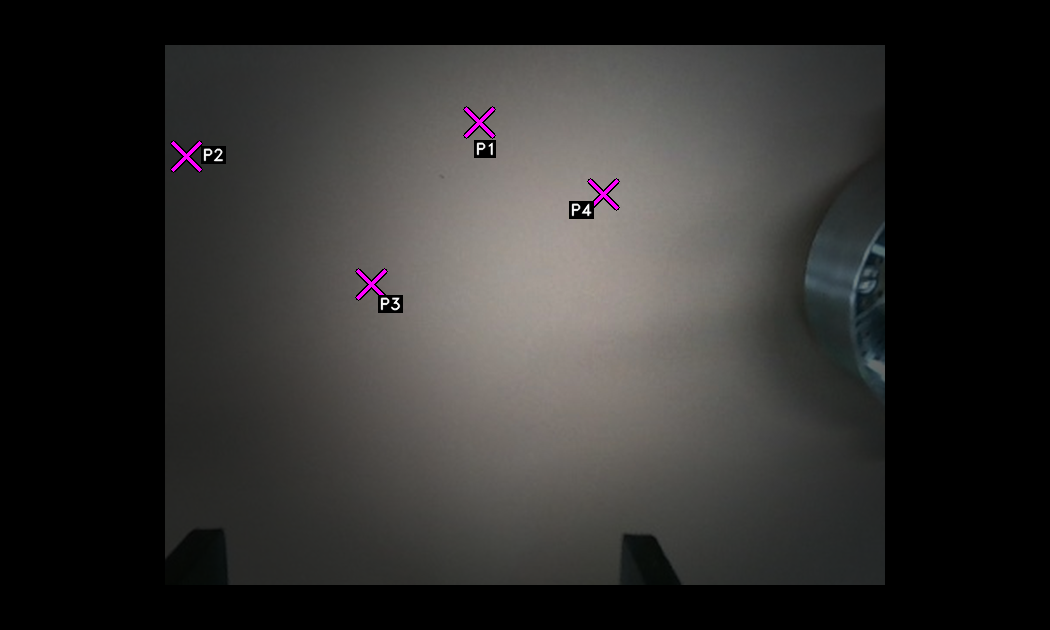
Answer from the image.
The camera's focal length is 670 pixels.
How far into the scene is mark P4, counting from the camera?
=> It's roughly 555mm from the lens.
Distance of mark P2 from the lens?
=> That's 517mm.
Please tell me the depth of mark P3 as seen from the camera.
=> That's 561mm.
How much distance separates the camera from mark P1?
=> 529mm or so.
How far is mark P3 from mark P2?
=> Looks like 181mm.
